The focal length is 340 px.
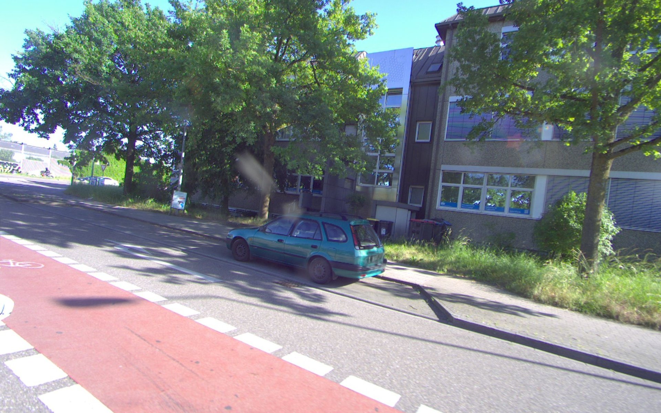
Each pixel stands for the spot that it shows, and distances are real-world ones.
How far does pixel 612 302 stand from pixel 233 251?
344 inches

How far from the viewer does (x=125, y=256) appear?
760 centimetres

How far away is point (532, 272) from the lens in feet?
28.0

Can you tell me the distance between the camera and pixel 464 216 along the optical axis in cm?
1852

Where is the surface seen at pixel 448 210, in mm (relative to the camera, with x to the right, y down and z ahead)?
(6494, -295, 18986)

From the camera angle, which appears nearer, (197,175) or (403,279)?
(403,279)

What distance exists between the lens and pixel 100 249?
8105 millimetres

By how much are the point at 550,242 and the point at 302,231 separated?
8925 millimetres

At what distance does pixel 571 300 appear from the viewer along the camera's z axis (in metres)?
7.54

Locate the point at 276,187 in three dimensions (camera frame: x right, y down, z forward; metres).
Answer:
(-3.51, -1.74, 21.35)

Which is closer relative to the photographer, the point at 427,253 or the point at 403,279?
the point at 403,279

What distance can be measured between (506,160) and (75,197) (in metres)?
26.2

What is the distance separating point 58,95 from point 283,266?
1743 cm

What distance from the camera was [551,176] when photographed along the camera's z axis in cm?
1659

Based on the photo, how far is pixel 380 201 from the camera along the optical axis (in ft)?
68.8

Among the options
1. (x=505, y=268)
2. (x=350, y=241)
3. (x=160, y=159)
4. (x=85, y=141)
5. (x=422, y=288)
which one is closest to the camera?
(x=350, y=241)

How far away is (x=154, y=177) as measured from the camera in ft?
77.5

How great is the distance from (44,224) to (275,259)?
8427mm

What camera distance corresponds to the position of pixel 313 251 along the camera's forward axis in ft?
24.2

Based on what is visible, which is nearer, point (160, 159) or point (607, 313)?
point (607, 313)

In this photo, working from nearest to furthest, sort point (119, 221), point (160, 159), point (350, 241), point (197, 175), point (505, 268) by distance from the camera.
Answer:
point (350, 241) < point (505, 268) < point (119, 221) < point (197, 175) < point (160, 159)

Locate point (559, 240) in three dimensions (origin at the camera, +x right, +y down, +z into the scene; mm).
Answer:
(7543, 770, 11268)

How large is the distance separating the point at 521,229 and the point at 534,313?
11.8m
